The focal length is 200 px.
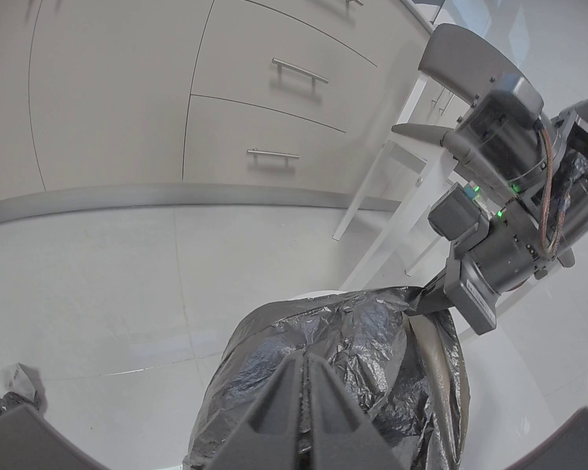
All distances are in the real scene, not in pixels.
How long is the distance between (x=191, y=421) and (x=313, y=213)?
0.737 meters

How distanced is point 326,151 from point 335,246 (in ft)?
1.041

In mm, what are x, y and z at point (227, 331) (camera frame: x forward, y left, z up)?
(361, 132, -185)

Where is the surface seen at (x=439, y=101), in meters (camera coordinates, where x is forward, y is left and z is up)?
(0.614, -0.564, 0.539)

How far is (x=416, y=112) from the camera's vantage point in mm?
627

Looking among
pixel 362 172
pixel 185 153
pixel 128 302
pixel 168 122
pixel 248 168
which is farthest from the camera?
pixel 362 172

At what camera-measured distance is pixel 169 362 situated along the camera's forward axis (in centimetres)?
27.8

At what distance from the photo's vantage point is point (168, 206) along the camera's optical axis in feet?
1.826

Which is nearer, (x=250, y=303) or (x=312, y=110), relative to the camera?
(x=250, y=303)

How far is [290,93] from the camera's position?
0.448 meters

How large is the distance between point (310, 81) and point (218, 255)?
1.617 feet

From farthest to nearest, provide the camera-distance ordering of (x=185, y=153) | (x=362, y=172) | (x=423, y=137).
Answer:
1. (x=362, y=172)
2. (x=185, y=153)
3. (x=423, y=137)

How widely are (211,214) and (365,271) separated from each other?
0.478 meters

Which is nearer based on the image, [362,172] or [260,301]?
[260,301]

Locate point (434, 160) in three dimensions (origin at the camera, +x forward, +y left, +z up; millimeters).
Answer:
(207, -168, 93)

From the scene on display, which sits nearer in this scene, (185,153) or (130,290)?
(130,290)

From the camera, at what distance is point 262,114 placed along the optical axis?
1.512 ft

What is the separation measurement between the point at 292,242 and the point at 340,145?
351 millimetres

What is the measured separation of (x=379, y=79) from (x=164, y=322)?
0.815 metres

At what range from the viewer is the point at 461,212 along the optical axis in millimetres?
117

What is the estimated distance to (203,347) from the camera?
0.320 metres

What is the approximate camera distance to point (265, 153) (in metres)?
0.523

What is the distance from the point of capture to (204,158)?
0.476m
